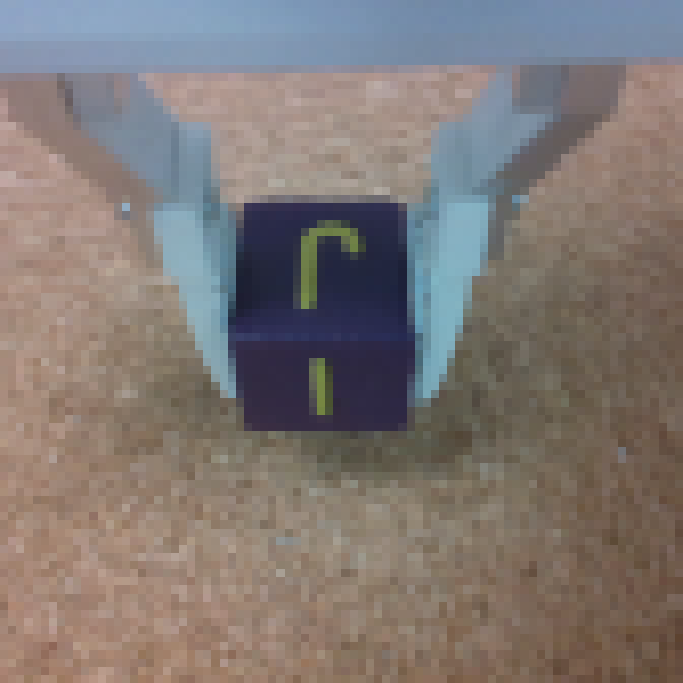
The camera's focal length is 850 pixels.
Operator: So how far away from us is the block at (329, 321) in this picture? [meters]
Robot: Around 0.173 meters.
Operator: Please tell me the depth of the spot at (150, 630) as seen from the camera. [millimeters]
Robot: Around 197 millimeters.
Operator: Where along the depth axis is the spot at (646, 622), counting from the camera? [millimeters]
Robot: Around 188 millimeters.
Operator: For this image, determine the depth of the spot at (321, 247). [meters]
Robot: Around 0.183 meters.
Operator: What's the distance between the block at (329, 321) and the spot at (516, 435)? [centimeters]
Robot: Around 6.8 centimeters.
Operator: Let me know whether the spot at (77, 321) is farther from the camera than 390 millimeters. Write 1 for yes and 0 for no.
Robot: 0
